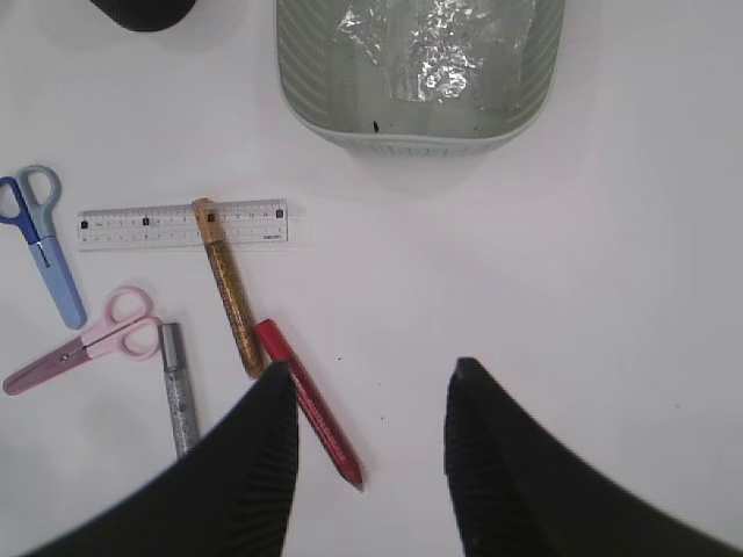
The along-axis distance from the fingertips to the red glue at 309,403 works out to 8.3 inches.
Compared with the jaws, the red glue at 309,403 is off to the left.
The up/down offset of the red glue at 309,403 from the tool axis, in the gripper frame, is 7.0 inches down.
